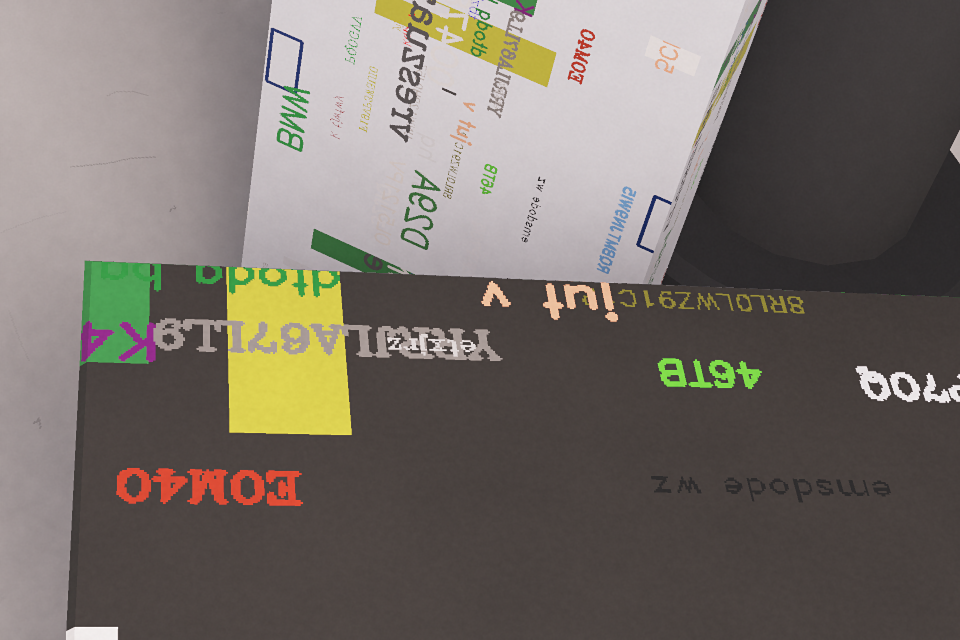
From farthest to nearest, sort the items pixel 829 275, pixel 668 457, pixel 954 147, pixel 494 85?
pixel 954 147
pixel 829 275
pixel 494 85
pixel 668 457

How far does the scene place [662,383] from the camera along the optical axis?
20.3 centimetres

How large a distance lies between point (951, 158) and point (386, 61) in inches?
8.61

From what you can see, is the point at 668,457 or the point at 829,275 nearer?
the point at 668,457

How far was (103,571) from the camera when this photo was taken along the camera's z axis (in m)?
0.17

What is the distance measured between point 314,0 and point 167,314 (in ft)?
0.53

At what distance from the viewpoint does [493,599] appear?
180 millimetres

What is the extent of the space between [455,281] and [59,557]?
23.0cm

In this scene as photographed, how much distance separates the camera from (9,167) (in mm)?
487

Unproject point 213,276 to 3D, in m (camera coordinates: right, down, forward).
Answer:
(-0.030, -0.005, 0.201)

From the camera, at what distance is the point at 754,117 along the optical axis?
0.45 metres

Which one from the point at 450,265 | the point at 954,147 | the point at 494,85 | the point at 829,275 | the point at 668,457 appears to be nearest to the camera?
the point at 668,457

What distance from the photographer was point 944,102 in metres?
0.43

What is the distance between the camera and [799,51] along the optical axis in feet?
1.40

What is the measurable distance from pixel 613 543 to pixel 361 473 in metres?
0.03

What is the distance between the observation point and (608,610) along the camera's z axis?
181mm

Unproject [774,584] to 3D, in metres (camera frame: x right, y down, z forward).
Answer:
(0.031, 0.028, 0.187)

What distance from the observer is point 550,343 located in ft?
0.67

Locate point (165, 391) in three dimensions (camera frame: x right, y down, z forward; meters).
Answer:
(-0.033, 0.008, 0.189)

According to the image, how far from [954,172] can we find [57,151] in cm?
25.1

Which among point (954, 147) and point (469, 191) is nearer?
point (469, 191)

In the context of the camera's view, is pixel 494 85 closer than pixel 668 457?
No
